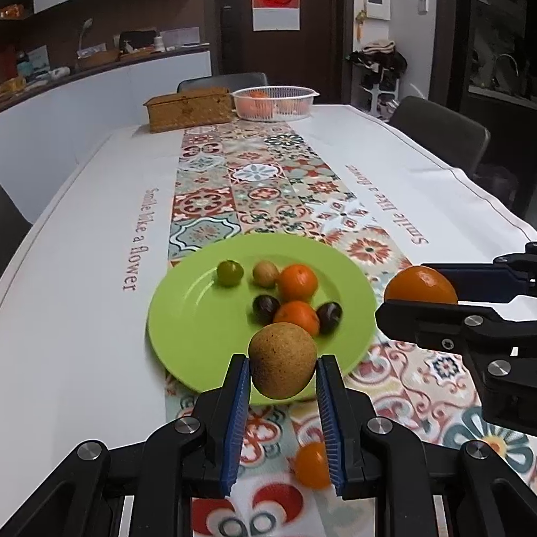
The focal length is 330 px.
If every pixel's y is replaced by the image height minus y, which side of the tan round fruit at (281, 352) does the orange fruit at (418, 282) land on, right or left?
right
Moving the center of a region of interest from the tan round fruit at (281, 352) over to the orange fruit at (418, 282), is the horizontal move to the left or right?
right
